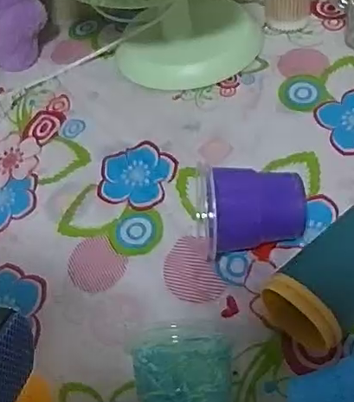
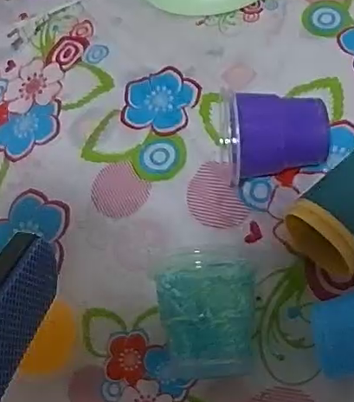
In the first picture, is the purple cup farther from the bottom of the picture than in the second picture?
No.

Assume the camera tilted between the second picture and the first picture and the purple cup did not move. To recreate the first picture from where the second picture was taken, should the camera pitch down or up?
Up.

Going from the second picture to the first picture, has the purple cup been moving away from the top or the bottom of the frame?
The top.

